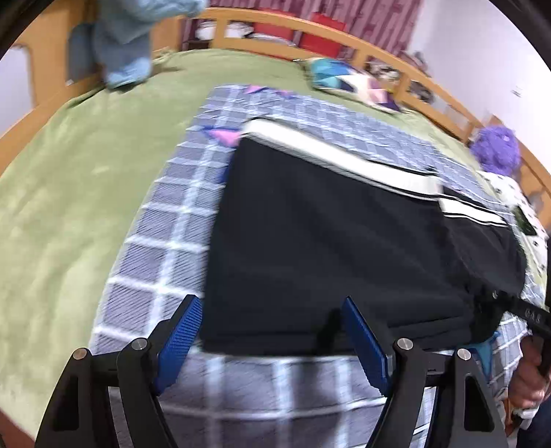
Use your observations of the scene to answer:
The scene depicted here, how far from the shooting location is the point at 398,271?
0.574 feet

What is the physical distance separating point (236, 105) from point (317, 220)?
0.268 meters

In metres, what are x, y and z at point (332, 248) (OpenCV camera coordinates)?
(0.046, 0.020, 0.176)

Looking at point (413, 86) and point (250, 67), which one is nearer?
point (250, 67)

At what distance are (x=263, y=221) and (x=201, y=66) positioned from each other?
0.711 m

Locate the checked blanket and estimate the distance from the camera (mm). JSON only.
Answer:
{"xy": [165, 222], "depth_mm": 169}

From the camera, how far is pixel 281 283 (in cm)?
14.4

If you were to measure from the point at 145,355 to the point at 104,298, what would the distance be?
0.288 feet

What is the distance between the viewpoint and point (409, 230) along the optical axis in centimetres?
21.6

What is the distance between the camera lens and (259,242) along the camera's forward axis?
16.5 centimetres

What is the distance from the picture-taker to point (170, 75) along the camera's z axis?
47.5cm

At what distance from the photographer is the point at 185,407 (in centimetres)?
8.6

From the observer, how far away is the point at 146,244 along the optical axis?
0.495 feet

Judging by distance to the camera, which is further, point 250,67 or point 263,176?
point 250,67

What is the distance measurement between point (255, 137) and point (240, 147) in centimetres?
2.7

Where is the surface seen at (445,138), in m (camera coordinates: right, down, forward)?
(0.911, -0.476, 0.896)

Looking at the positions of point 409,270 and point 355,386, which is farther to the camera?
point 409,270

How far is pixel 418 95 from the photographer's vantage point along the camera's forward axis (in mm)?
1655
